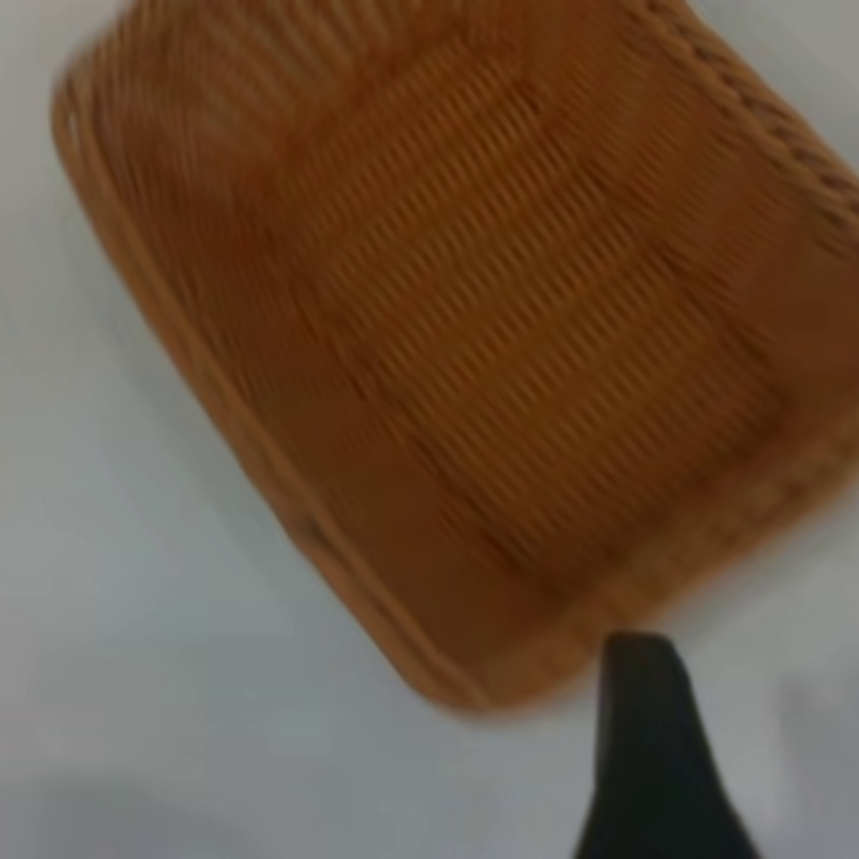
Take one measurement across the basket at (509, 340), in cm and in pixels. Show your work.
Actual span: about 20.5 cm
Edges: (222, 436), (745, 63)
Span in the image = sqrt((745 - 222)^2 + (436 - 63)^2) = 642 px
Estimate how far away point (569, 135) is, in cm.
44.4
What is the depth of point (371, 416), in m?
0.430
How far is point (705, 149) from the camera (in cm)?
37.1
